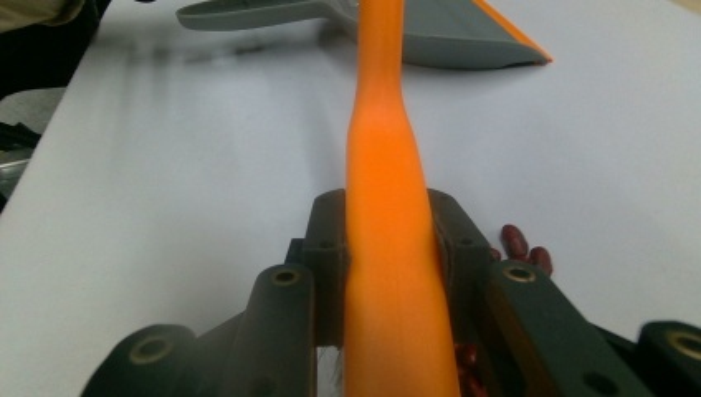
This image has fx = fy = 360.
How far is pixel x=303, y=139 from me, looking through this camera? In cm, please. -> That's 21.5 cm.
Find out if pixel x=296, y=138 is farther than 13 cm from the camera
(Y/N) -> Y.
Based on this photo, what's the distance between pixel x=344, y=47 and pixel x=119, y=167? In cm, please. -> I get 18.3 cm.
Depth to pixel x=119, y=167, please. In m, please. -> Its depth is about 0.209 m.
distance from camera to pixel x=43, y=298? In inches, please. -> I'd estimate 6.2 in.
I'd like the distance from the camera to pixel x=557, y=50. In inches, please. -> Looks like 10.5 in.
